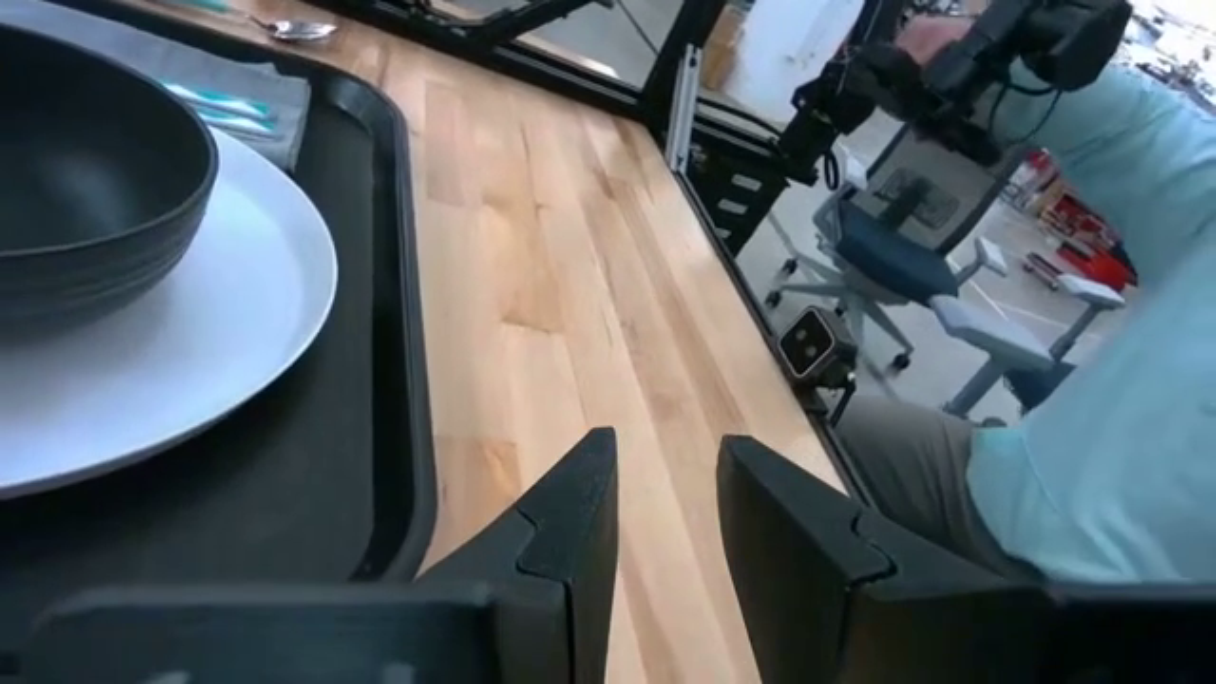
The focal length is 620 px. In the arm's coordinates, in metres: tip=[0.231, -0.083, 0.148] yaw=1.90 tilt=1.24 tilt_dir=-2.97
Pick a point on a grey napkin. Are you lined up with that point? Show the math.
Grey napkin: pixel (166, 59)
Going straight down, the gripper lands: below the picture
Offset right in the picture: about -0.227 m
Offset up in the picture: about 0.287 m
Picture right, in the arm's axes = (cos(yaw), sin(yaw)) = (cos(1.90), sin(1.90)) = (-0.323, 0.946)
Picture up, in the arm's axes = (-sin(yaw), cos(yaw)) = (-0.946, -0.323)
Move = offset right * picture right + offset up * picture up = -0.227 * (-0.323, 0.946) + 0.287 * (-0.946, -0.323) = (-0.198, -0.307) m
Target = tip + move = (0.231, -0.083) + (-0.198, -0.307) = (0.033, -0.390) m
Length of the move = sqrt((-0.198)^2 + (-0.307)^2) = 0.365 m
Lined up (within 0.02 m)? 0.365 >= 0.02, so no
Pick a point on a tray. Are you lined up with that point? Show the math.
Tray: pixel (289, 500)
Going straight down, the gripper lands: below the picture
Offset right in the picture: about -0.072 m
Offset up in the picture: about 0.058 m
Picture right, in the arm's axes = (cos(yaw), sin(yaw)) = (cos(1.90), sin(1.90)) = (-0.323, 0.946)
Picture up, in the arm's axes = (-sin(yaw), cos(yaw)) = (-0.946, -0.323)
Move = offset right * picture right + offset up * picture up = -0.072 * (-0.323, 0.946) + 0.058 * (-0.946, -0.323) = (-0.032, -0.087) m
Target = tip + move = (0.231, -0.083) + (-0.032, -0.087) = (0.199, -0.170) m
Length of the move = sqrt((-0.032)^2 + (-0.087)^2) = 0.093 m
Lined up (within 0.02 m)? 0.093 >= 0.02, so no
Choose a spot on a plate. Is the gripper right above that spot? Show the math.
Plate: pixel (116, 386)
Going straight down, the gripper lands: below the picture
Offset right in the picture: about -0.139 m
Offset up in the picture: about 0.079 m
Picture right, in the arm's axes = (cos(yaw), sin(yaw)) = (cos(1.90), sin(1.90)) = (-0.323, 0.946)
Picture up, in the arm's axes = (-sin(yaw), cos(yaw)) = (-0.946, -0.323)
Move = offset right * picture right + offset up * picture up = -0.139 * (-0.323, 0.946) + 0.079 * (-0.946, -0.323) = (-0.030, -0.157) m
Target = tip + move = (0.231, -0.083) + (-0.030, -0.157) = (0.201, -0.240) m
Length of the move = sqrt((-0.030)^2 + (-0.157)^2) = 0.160 m
Lined up (within 0.02 m)? 0.160 >= 0.02, so no
